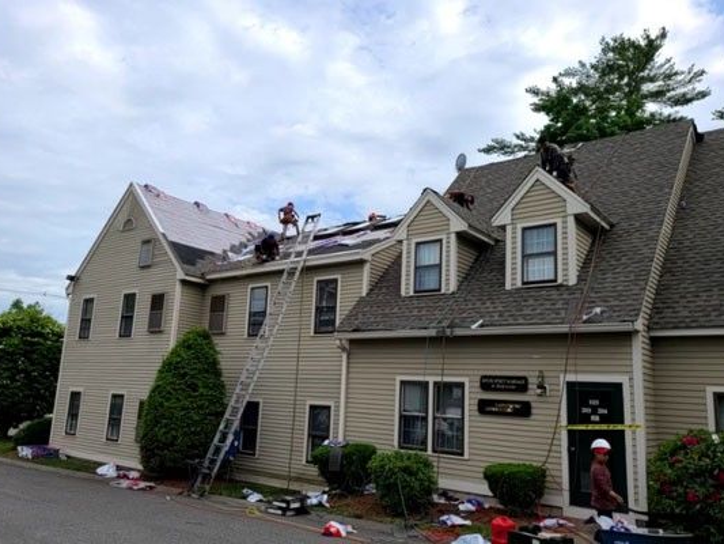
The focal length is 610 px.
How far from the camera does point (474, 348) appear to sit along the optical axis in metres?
12.7

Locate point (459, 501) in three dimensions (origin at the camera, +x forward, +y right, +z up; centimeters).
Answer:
(1196, 190, -445)

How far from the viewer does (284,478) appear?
1510 cm

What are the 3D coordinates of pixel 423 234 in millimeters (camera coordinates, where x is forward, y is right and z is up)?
(14672, 1455, 891)

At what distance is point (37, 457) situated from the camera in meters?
19.8

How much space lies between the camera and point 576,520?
10583 mm

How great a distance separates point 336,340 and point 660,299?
7.22m

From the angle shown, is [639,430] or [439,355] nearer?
[639,430]

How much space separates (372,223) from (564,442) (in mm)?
9837

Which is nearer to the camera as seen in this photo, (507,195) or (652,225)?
(652,225)

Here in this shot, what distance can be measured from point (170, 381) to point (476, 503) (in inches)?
330

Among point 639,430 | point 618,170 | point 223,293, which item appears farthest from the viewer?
point 223,293

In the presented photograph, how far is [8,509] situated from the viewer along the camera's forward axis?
424 inches

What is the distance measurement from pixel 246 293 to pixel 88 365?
23.4 ft

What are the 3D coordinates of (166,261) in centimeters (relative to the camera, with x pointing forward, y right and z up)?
(1898, -612, 32)

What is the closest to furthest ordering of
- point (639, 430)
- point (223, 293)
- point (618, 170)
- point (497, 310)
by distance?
point (639, 430) < point (497, 310) < point (618, 170) < point (223, 293)

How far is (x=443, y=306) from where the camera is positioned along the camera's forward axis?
44.7 feet

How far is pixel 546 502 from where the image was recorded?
11.1 meters

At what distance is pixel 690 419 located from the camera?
10.6m

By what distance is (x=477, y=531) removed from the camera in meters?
9.91

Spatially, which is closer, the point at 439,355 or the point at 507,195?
the point at 439,355

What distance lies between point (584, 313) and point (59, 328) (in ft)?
75.3

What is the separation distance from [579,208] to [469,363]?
384cm
